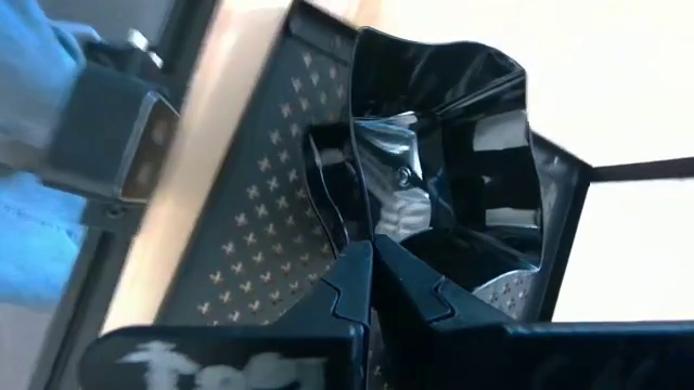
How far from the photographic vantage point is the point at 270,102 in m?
0.190

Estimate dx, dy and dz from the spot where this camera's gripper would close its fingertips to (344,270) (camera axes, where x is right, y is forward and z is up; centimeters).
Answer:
(-1.1, -2.9, 0.1)

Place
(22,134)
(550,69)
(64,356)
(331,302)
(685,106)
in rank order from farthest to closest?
(685,106) → (550,69) → (64,356) → (22,134) → (331,302)

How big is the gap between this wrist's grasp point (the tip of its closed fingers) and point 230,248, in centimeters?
10.2

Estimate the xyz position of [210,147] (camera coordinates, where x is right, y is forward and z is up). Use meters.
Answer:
(-0.069, 0.180, 0.024)

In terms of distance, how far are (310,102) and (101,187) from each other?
0.365ft

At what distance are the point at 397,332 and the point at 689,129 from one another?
14.69 inches

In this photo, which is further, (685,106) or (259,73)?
(685,106)

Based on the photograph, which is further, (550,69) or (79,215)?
(550,69)

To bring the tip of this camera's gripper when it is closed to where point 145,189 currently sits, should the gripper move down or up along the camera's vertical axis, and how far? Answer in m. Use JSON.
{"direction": "up", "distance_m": 0.021}

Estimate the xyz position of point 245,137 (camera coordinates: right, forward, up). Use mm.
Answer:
(-53, 185, 30)

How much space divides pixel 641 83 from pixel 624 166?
112 mm

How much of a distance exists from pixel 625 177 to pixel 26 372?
34.6 centimetres

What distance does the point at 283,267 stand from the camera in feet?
0.624

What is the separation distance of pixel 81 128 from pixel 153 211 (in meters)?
0.060

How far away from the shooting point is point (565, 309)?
0.253 meters

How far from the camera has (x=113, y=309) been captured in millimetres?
165

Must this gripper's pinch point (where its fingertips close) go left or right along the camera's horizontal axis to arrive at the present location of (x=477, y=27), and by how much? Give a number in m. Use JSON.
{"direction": "right", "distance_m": 0.078}

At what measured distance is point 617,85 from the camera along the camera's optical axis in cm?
27.7

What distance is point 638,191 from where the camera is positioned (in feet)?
0.922

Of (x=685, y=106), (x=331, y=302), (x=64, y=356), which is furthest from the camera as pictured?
(x=685, y=106)

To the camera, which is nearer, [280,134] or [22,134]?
[22,134]

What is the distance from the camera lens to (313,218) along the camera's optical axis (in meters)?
0.195

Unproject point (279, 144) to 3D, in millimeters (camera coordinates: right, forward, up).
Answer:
(-36, 191, 27)

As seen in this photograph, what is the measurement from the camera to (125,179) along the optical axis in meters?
0.125

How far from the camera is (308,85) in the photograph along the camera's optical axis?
197 mm

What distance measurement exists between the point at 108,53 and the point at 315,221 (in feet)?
0.390
